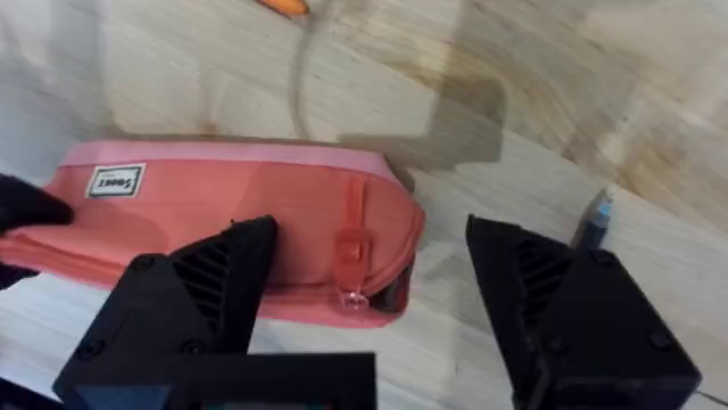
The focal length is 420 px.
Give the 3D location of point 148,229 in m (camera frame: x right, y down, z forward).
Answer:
(-0.113, 0.015, 0.213)

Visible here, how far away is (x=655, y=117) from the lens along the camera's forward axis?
0.726 feet

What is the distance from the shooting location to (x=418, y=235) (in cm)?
21.7

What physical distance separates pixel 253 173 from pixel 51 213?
109 millimetres

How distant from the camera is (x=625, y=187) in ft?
0.79

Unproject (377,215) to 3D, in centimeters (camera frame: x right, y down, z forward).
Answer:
(0.4, 0.8, 21.4)

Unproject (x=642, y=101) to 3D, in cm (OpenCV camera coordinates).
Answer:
(14.3, -5.1, 21.9)

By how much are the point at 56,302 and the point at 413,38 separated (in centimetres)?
36.8

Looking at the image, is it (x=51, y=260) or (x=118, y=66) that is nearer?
(x=51, y=260)

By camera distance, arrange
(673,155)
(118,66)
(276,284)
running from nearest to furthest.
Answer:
1. (276,284)
2. (673,155)
3. (118,66)

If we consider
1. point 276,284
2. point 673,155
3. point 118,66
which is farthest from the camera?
point 118,66

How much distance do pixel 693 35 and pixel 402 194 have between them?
0.16 meters

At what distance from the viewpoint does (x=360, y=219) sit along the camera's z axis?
21.1cm

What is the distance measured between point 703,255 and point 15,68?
44.3 cm

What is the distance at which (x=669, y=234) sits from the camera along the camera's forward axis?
0.25 meters

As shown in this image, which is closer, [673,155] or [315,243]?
[315,243]

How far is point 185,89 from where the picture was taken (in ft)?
0.83

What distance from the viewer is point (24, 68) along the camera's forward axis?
263 mm

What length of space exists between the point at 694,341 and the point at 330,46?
0.997 ft

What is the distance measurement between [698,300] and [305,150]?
10.43 inches

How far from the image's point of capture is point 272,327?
1.094 feet

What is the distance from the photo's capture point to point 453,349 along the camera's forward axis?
0.32 m
